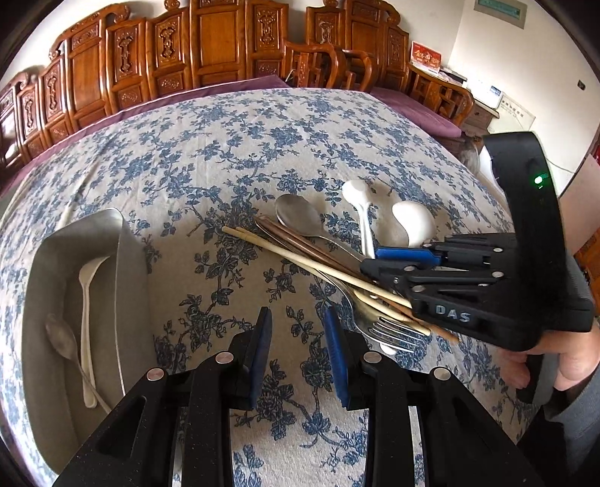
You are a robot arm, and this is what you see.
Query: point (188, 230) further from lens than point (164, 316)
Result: yes
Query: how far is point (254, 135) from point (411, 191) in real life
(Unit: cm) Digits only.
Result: 24.3
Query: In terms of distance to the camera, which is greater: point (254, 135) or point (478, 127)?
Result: point (478, 127)
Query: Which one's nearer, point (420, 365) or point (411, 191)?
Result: point (420, 365)
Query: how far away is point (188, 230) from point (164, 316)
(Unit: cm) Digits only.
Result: 8.7
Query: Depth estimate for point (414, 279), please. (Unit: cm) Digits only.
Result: 13.2
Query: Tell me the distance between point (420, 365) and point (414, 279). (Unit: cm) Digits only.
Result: 8.1
